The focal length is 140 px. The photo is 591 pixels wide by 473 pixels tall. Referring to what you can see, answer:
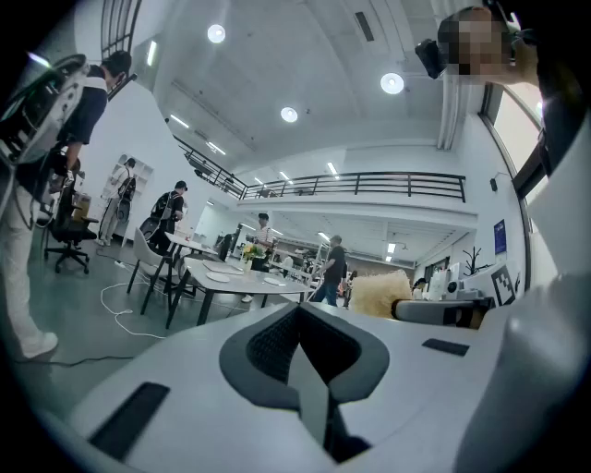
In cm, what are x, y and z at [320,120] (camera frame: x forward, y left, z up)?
(370.2, -76.6, 368.1)

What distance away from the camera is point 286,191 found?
4807 mm

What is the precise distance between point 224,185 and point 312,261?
481.2 centimetres

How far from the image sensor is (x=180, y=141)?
3.499 metres

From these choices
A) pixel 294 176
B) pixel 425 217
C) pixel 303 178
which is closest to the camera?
pixel 425 217

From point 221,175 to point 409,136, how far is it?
700.0cm

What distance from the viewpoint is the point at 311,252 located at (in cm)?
360.6

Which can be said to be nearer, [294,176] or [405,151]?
[405,151]

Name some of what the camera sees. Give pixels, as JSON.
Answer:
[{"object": "table", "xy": [243, 279]}]

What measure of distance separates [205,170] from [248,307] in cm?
514.9

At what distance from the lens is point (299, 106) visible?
340.3 cm

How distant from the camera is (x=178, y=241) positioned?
1468mm

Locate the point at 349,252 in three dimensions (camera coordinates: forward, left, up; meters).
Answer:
(5.869, -2.299, -0.759)

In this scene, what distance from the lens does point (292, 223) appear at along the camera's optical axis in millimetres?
5555

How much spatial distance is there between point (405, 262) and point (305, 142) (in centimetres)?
657.5

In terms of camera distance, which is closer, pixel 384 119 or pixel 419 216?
pixel 419 216

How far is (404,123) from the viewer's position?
9.105 feet

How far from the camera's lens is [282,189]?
4.810m
